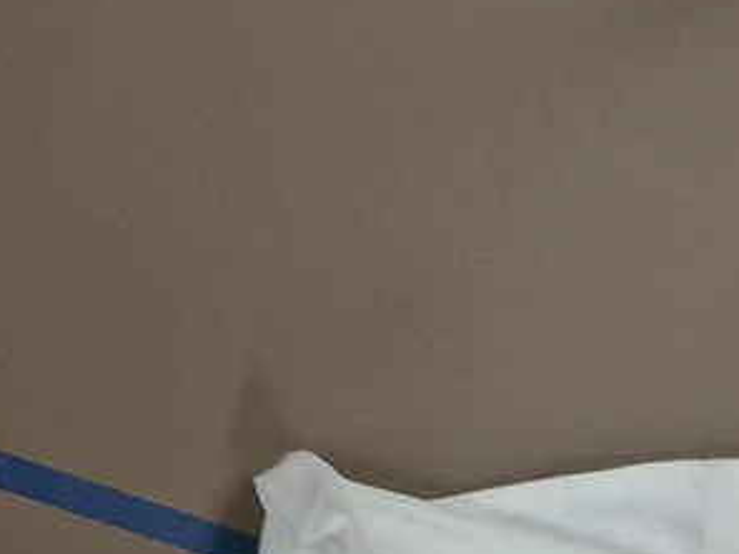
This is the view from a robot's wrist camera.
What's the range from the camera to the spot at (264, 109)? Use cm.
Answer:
I'd say 37.4 cm.
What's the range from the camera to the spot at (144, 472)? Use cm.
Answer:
I'd say 34.8 cm.
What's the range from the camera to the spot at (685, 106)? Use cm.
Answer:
I'd say 42.7 cm.
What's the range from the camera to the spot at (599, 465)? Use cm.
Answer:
I'd say 39.8 cm.
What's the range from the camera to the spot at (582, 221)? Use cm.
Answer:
I'd say 40.7 cm.
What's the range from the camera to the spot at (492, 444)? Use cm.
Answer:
I'd say 38.6 cm.
